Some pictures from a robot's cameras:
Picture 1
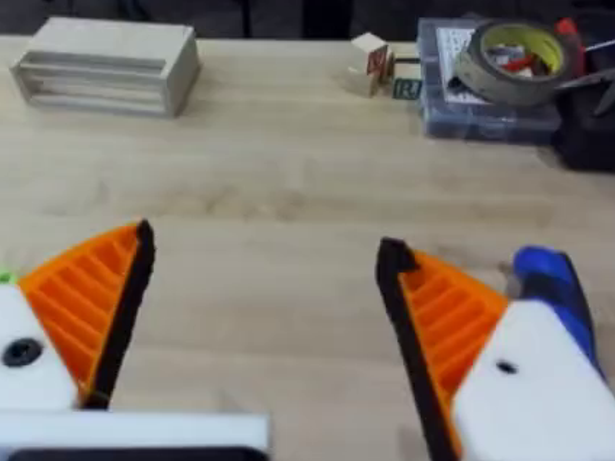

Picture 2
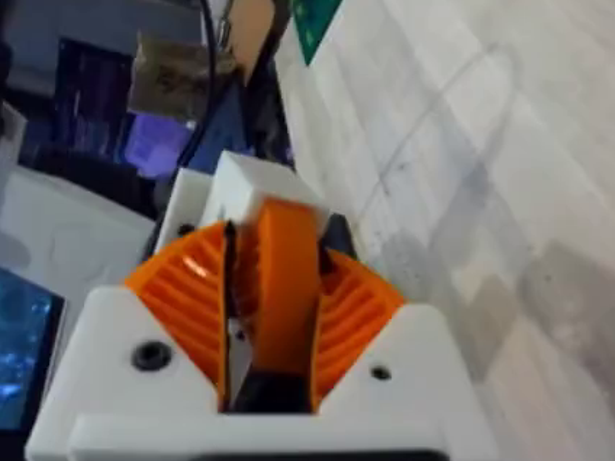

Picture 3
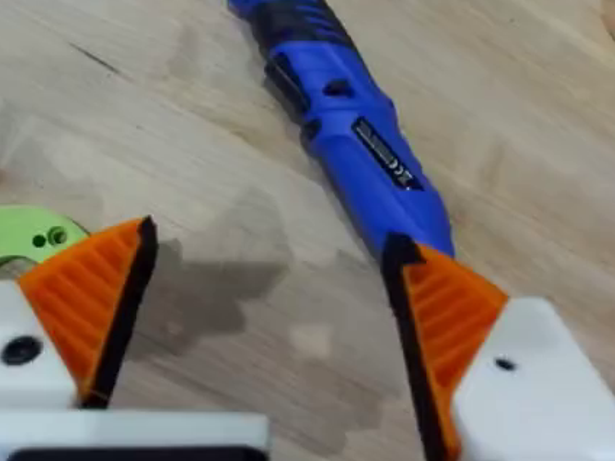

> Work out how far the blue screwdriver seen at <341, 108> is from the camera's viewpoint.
Roughly 28.3 centimeters.
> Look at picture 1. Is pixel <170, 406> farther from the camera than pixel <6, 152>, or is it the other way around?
Pixel <6, 152> is the more distant one.
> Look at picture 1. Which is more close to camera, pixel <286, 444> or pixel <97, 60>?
Pixel <286, 444> is nearer the lens.
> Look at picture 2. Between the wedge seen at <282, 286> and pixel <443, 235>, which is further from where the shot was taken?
The farther one is pixel <443, 235>.
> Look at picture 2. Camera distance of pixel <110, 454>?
Close to 10.1 centimeters.
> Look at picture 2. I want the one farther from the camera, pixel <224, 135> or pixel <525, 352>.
Pixel <224, 135> is further away.
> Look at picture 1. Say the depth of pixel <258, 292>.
Close to 44.5 centimeters.
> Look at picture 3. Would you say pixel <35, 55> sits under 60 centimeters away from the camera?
Yes.
